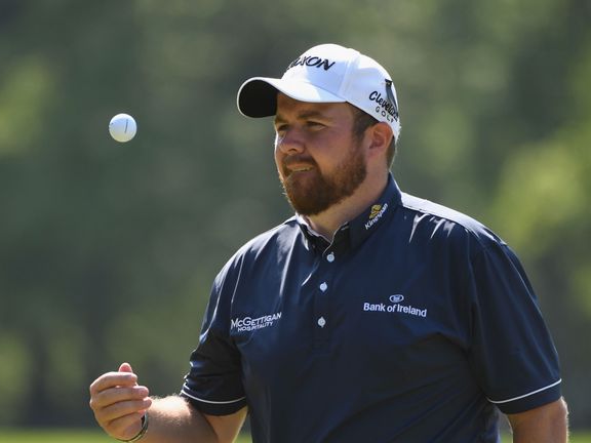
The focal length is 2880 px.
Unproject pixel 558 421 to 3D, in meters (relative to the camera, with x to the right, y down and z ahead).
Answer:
(0.80, 0.61, 8.76)

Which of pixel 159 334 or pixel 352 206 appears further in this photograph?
pixel 159 334

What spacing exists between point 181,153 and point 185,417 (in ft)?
177

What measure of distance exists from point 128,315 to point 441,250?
189 feet

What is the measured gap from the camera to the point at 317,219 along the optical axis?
9383 millimetres

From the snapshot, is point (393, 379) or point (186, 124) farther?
point (186, 124)

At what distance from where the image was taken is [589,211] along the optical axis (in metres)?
58.9

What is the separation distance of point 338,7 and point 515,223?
29.0 feet

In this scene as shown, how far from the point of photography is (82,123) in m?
61.8

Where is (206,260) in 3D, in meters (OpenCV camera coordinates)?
(-1.98, 0.88, 64.36)

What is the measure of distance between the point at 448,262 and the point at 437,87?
184ft

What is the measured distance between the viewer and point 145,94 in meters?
64.0

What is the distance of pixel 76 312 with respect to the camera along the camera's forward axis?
6454 cm

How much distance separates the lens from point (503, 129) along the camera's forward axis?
203ft

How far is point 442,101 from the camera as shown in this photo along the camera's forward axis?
6446cm

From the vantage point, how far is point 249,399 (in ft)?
31.0

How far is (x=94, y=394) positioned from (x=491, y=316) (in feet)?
4.21

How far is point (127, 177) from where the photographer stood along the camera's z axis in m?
63.1

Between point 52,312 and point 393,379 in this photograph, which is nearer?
point 393,379

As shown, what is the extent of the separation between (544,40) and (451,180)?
3.73 metres

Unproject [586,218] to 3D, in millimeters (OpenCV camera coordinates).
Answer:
(5948, -52, 59004)
